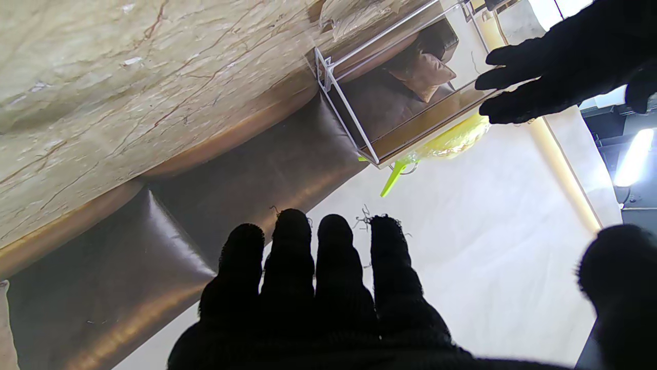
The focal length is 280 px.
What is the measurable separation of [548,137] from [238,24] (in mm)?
1355

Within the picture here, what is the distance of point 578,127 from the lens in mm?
1201

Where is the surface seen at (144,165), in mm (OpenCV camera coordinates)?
(-283, -29, 431)

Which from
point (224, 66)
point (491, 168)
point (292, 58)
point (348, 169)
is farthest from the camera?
point (491, 168)

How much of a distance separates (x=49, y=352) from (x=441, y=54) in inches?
47.43

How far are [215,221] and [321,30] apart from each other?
0.36 m

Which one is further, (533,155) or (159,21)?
(533,155)

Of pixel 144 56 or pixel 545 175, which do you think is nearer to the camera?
pixel 144 56

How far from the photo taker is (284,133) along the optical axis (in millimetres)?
599

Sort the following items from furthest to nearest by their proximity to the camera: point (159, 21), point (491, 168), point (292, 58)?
1. point (491, 168)
2. point (292, 58)
3. point (159, 21)

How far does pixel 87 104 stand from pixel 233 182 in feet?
1.17

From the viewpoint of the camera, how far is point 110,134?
0.809 ft

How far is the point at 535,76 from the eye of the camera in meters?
0.27

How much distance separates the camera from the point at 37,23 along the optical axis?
10.6 centimetres

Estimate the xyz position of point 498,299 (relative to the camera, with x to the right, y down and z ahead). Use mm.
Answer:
(504, 341, 823)

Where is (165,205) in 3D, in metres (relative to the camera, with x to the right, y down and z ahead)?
(-0.277, 0.036, 0.476)

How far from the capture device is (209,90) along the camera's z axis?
287 millimetres

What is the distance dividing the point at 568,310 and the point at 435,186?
2.129 feet

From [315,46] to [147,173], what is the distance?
355 mm

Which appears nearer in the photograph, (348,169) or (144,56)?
(144,56)

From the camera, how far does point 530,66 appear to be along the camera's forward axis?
270mm

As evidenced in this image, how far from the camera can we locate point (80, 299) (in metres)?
0.40

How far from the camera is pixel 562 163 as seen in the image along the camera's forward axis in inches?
44.61
